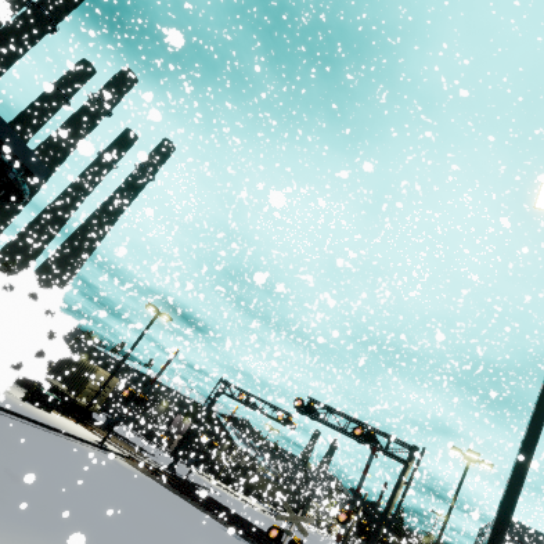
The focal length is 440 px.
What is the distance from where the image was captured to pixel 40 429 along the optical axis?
911 inches

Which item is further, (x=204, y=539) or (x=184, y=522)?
(x=184, y=522)

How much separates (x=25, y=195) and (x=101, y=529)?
17426 millimetres

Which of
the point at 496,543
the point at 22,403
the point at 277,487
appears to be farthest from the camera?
the point at 277,487

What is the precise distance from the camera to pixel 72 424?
30574mm

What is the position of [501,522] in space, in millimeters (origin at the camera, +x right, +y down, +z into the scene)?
(2973, 3243, 5039)

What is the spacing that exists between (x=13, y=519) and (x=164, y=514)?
10725 millimetres

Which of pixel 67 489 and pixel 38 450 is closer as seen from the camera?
pixel 67 489

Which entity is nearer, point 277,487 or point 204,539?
point 204,539

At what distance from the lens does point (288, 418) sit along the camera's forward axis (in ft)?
118

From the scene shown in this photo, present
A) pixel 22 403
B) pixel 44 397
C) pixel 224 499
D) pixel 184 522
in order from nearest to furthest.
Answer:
pixel 184 522
pixel 22 403
pixel 44 397
pixel 224 499

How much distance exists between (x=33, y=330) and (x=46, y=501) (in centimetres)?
1407

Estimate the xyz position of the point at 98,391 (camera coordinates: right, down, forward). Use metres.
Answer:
(-12.18, 8.84, 32.47)

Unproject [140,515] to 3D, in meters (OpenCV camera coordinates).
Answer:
(-4.88, 9.28, 16.23)

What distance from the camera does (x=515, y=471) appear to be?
210 inches

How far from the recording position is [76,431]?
28131 mm

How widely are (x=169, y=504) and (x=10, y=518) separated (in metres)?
14.1

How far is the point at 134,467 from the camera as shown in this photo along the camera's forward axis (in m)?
28.6

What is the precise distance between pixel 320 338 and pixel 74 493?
39.6ft

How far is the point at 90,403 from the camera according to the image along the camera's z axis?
105ft

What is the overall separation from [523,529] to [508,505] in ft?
209

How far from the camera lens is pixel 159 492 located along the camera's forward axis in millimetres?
24296

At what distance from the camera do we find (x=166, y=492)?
25742mm
